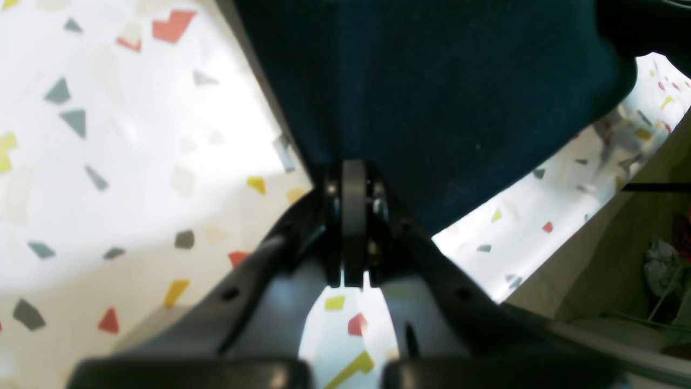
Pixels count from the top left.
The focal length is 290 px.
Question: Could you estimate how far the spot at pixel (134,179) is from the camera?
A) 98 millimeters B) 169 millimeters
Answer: A) 98 millimeters

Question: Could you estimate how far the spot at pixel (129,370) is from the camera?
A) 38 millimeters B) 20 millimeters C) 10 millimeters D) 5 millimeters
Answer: A) 38 millimeters

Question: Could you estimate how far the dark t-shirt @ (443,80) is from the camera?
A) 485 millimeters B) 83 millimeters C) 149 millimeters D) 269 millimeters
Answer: C) 149 millimeters

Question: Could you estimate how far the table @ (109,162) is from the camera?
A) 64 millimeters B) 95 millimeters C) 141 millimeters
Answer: B) 95 millimeters

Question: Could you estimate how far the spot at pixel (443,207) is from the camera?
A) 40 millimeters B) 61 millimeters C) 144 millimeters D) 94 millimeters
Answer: C) 144 millimeters

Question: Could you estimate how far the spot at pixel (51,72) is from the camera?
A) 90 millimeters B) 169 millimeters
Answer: A) 90 millimeters

